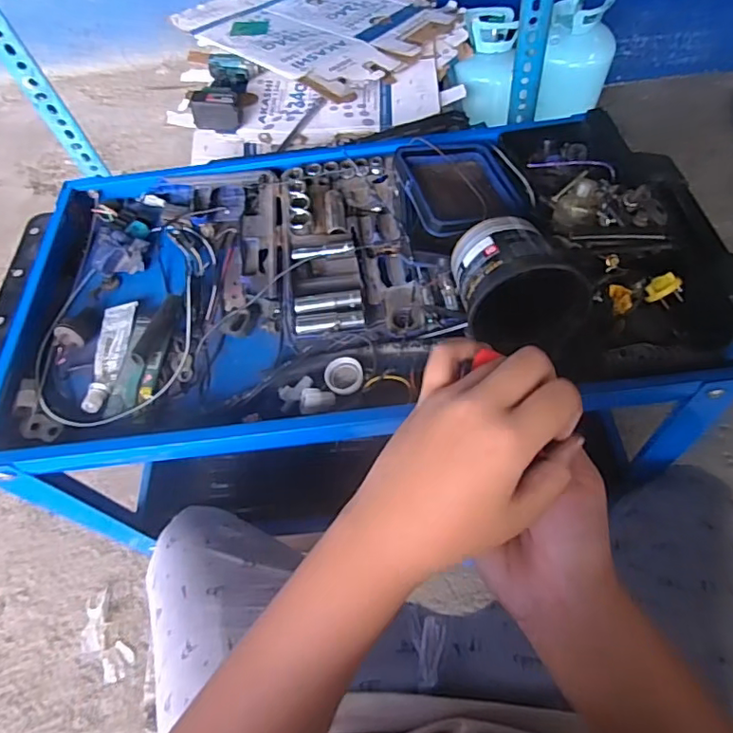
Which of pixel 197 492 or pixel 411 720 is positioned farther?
pixel 197 492

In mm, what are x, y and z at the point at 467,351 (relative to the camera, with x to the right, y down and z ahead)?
(62, -12, 335)

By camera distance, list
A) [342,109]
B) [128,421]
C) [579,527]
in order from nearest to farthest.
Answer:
[579,527] < [128,421] < [342,109]

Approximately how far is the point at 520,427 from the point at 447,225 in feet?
0.907

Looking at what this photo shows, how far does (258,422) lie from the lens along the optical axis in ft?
1.563

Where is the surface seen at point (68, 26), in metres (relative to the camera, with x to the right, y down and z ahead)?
(-1.111, -1.269, 1.853)

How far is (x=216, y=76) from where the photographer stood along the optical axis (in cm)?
124.9

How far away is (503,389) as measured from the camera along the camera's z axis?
0.287 metres

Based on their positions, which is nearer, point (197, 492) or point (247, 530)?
point (247, 530)

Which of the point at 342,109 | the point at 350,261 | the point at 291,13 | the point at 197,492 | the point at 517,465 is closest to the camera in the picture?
the point at 517,465

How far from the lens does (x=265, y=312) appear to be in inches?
21.45

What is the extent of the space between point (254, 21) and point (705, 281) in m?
1.364

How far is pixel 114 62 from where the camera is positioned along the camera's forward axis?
194.7 centimetres

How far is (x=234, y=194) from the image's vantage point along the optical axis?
0.615 meters

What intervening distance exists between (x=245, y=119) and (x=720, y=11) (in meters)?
1.354

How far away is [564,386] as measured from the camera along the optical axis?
0.284 meters

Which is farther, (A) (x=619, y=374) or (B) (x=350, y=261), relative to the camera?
(B) (x=350, y=261)

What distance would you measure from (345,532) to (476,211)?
0.343 meters

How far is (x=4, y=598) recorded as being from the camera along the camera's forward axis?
46.16 inches

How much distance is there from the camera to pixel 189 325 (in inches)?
21.32

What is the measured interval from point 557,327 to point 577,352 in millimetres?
28

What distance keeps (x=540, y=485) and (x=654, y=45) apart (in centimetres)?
173.5

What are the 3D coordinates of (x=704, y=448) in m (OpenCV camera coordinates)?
(0.664, 0.151, 1.099)
